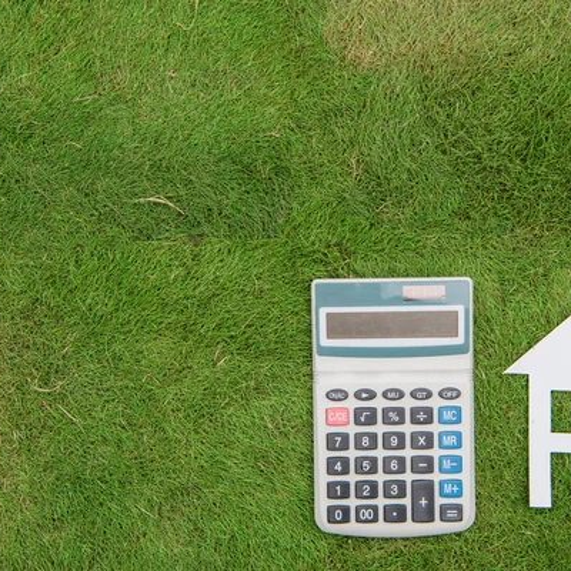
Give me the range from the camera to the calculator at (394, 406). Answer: 19.0 inches.
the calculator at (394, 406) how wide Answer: 4.1 inches.
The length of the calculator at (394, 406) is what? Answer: 6.7 inches.
